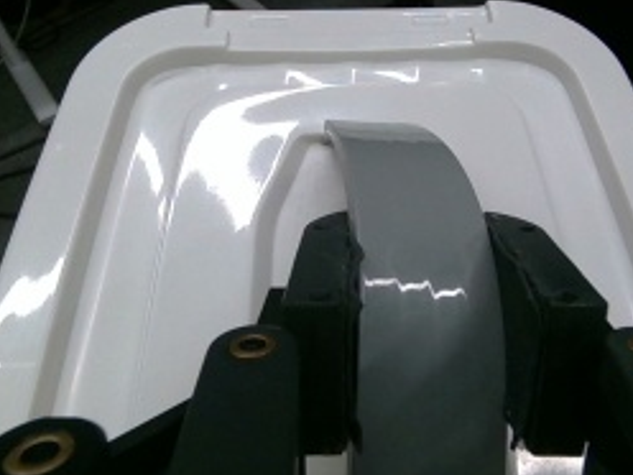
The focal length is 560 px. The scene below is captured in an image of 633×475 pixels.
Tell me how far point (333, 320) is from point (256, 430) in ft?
0.073

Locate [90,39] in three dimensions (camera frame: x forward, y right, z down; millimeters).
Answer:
(2016, -784, -694)

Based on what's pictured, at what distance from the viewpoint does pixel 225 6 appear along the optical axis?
6.853ft

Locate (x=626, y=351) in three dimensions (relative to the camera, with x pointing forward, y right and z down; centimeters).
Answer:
(6.8, 4.0, 1.5)

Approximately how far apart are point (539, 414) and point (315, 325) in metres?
0.035

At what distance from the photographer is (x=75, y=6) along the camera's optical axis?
2.183 m

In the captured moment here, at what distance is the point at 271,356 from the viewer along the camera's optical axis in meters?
0.071

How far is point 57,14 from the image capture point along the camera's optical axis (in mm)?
2154

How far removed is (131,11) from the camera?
2118 millimetres

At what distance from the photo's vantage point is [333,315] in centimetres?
7.8

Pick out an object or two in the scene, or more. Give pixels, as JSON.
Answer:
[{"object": "lid handle", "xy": [412, 200]}]

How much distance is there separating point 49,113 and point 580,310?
182.9 centimetres

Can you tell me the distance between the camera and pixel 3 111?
178.0 centimetres

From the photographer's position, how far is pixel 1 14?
6.257ft
